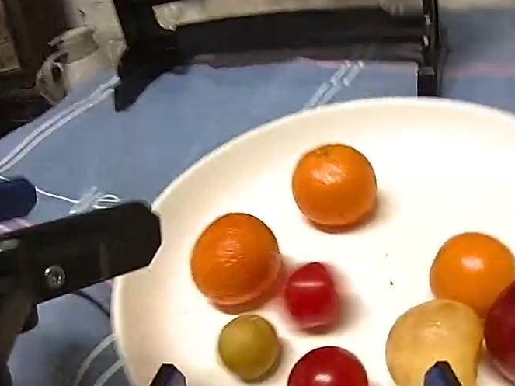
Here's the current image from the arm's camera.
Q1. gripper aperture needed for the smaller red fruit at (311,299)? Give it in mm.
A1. About 23 millimetres

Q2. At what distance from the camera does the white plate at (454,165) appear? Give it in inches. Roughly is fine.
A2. About 11 inches

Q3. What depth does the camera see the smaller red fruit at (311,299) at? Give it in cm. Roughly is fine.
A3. About 20 centimetres

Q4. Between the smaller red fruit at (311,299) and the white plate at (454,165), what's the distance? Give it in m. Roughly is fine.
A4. About 0.14 metres

